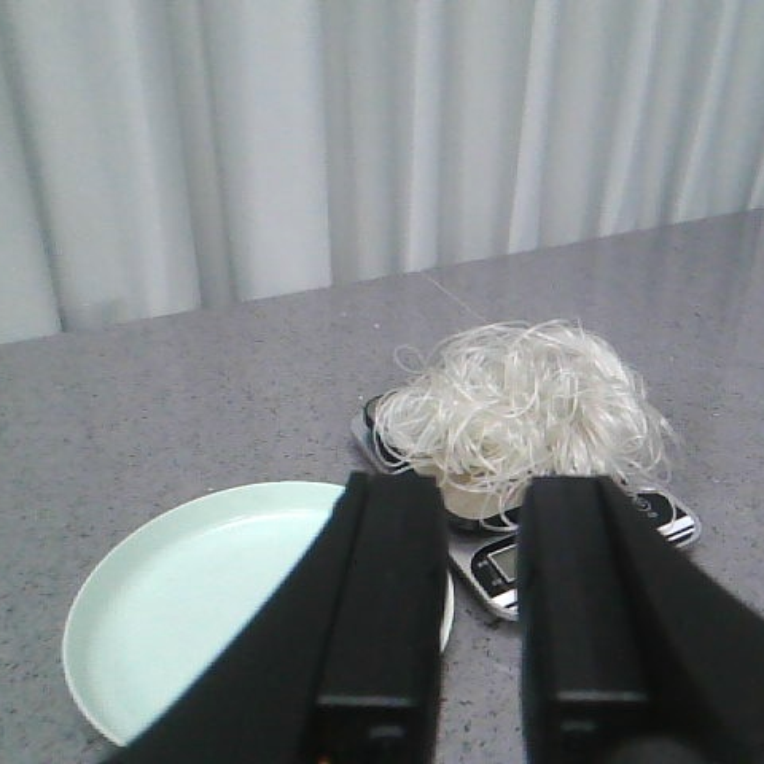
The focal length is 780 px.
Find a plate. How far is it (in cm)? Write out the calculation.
Pixel: (182, 584)
Endpoints: (75, 701), (272, 482)
Size in the image = sqrt((272 - 75)^2 + (701 - 482)^2) = 295 px
Actual size ≈ 15.9 cm
Distance from the camera = focal length * actual size / size in the image = 780 * 15.9 / 295 = 42.0 cm
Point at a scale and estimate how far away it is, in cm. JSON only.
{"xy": [481, 556], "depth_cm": 42.4}
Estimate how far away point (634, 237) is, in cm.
97.2
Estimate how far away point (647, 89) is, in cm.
89.8
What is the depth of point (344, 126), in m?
0.748
